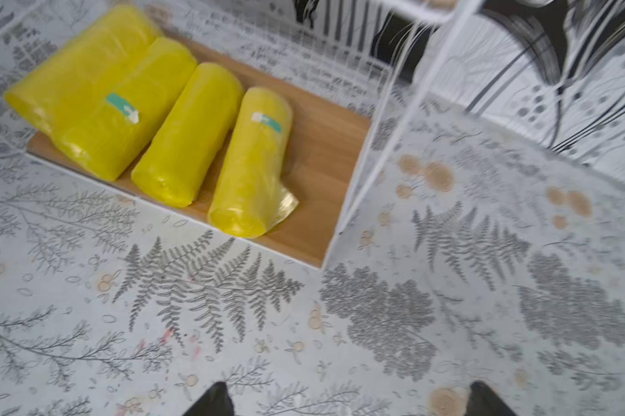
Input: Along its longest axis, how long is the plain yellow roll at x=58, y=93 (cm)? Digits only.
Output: 14
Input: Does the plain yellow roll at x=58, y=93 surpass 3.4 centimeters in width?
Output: yes
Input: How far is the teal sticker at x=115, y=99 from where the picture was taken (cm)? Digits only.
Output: 26
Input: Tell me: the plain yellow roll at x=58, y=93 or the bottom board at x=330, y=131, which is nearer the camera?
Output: plain yellow roll
